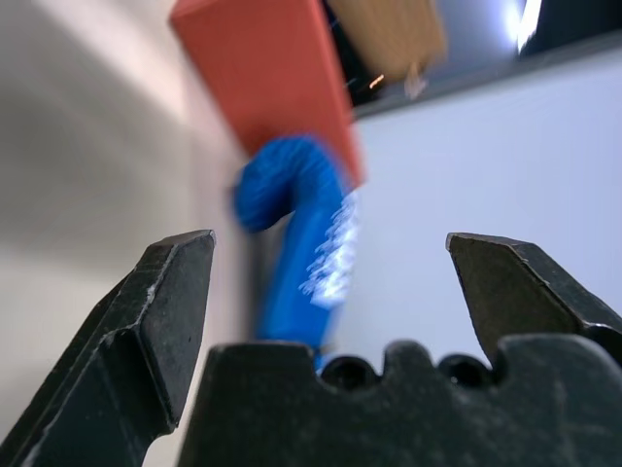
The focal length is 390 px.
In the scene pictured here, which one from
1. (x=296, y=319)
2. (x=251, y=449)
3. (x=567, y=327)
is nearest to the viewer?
(x=251, y=449)

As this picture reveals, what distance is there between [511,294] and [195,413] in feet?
0.203

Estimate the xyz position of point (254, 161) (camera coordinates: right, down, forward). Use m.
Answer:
(-0.041, -0.057, 0.306)

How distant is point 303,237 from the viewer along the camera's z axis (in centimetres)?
27.4

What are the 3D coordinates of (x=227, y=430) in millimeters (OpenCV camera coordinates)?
(-8, 21, 41)

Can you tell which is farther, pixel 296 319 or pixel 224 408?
pixel 296 319

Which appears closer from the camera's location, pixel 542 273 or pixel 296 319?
pixel 542 273

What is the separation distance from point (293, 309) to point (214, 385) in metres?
0.215

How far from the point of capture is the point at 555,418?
4.1 centimetres

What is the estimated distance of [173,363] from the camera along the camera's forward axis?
0.070m

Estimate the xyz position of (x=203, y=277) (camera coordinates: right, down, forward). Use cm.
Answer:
(-2.5, 1.1, 9.4)

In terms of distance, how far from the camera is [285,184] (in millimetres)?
301

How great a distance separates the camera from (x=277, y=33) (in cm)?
27.9

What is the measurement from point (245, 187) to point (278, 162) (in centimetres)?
3.5

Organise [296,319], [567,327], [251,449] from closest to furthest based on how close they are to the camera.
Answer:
1. [251,449]
2. [567,327]
3. [296,319]

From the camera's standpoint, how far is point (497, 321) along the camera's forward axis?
0.080m

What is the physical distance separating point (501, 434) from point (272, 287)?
0.232 meters

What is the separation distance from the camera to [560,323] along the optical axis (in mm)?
62

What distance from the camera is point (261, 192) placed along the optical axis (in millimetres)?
305

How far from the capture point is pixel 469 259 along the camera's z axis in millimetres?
94

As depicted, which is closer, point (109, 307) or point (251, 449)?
point (251, 449)

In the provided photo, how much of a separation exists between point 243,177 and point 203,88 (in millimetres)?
85
